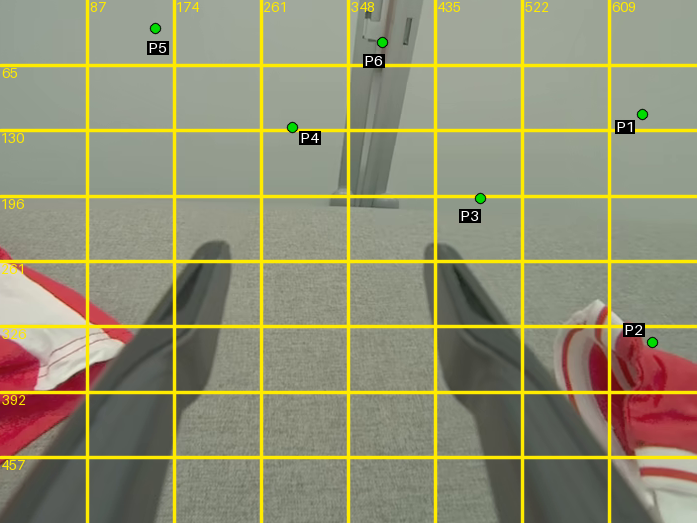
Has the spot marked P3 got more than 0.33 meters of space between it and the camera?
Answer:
Yes
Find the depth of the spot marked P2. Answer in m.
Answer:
0.321
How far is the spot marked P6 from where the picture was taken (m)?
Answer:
0.661
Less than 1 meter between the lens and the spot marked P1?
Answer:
Yes
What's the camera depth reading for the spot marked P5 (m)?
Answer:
0.597
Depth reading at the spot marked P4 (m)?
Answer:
0.709
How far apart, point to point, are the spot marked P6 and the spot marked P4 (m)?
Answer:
0.174
